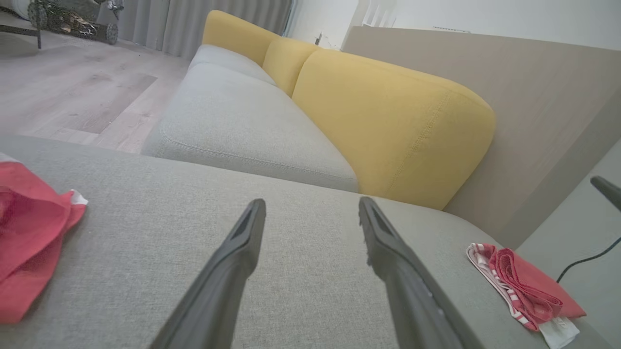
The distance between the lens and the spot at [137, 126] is 44.8 inches.
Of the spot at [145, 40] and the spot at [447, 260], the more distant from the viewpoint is the spot at [145, 40].
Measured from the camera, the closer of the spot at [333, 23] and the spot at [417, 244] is the spot at [417, 244].
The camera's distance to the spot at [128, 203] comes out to 9.7 inches.
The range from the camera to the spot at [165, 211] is 10.0 inches.
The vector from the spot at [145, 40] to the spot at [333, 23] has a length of 95.2 inches.
